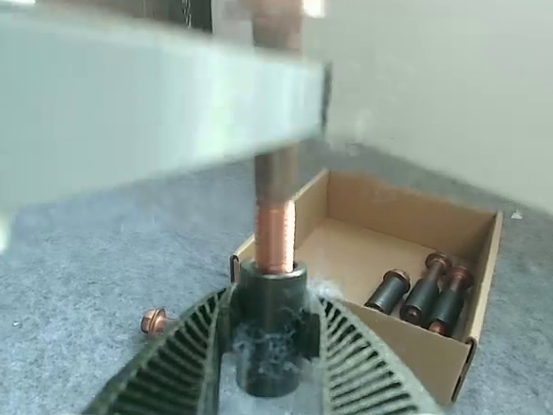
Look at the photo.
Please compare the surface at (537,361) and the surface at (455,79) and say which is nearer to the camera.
The surface at (537,361).
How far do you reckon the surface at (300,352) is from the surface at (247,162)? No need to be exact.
Approx. 42 cm.
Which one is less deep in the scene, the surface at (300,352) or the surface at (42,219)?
The surface at (300,352).
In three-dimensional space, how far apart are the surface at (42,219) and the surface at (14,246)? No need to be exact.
Approx. 4 cm.
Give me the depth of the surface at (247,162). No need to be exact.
Approx. 52 cm.
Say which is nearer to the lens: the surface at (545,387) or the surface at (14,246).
The surface at (545,387).
